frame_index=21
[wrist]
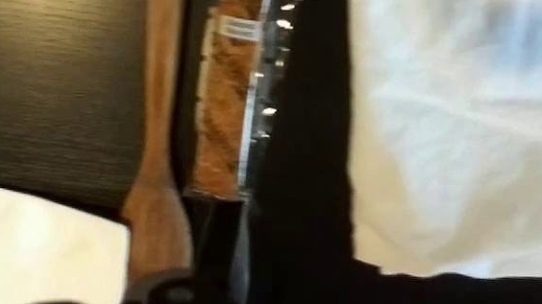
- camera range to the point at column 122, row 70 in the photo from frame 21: 0.396 m
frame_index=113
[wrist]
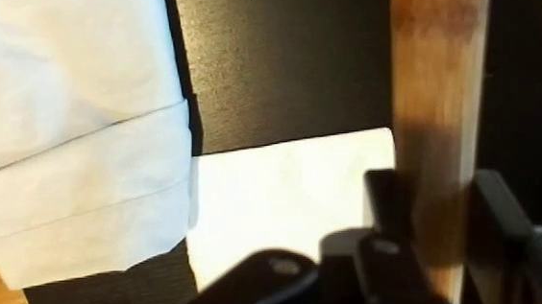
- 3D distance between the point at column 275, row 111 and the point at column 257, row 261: 0.384 m
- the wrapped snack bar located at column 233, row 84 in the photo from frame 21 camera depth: 0.376 m
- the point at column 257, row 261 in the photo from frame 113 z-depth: 0.122 m
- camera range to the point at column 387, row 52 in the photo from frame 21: 0.369 m
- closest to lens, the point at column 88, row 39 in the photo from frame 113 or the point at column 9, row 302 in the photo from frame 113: The point at column 88, row 39 in the photo from frame 113
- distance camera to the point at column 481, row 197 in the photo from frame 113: 0.151 m
